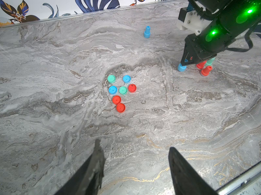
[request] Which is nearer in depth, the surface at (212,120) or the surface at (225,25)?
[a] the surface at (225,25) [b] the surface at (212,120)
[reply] [a] the surface at (225,25)
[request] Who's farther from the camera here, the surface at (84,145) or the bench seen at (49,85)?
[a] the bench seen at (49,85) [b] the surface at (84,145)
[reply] [a] the bench seen at (49,85)
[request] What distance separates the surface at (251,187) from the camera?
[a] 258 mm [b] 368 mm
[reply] [a] 258 mm
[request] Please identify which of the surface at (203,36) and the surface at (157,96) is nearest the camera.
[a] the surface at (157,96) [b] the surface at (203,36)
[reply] [b] the surface at (203,36)
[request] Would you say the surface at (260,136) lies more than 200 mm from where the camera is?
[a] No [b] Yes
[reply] [b] Yes
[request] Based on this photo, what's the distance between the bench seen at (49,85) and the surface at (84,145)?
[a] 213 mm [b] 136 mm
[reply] [a] 213 mm
